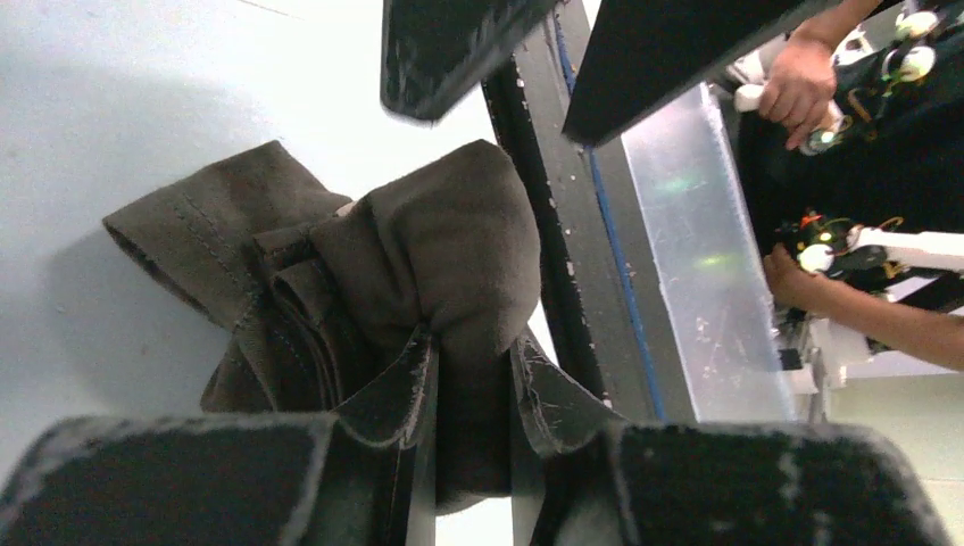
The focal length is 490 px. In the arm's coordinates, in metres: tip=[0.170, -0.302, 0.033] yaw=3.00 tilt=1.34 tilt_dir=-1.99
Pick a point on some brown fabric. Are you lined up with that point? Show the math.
Brown fabric: pixel (320, 283)
Going straight down, the gripper lands at: (414, 349)
Gap right in the image ≈ -0.048 m
Gap up in the image ≈ 0.007 m
Image right, in the arm's axes = (cos(yaw), sin(yaw)) = (cos(3.00), sin(3.00)) = (-0.990, 0.141)
Image up, in the arm's axes = (-sin(yaw), cos(yaw)) = (-0.141, -0.990)
Move = gap right × image right + gap up × image up = -0.048 × (-0.990, 0.141) + 0.007 × (-0.141, -0.990) = (0.047, -0.014) m
Target = tip + move = (0.170, -0.302) + (0.047, -0.014) = (0.217, -0.316) m
Distance to move = √(0.047² + (-0.014)²) = 0.049 m
Lined up (within 0.02 m)? 0.049 ≥ 0.02, so no
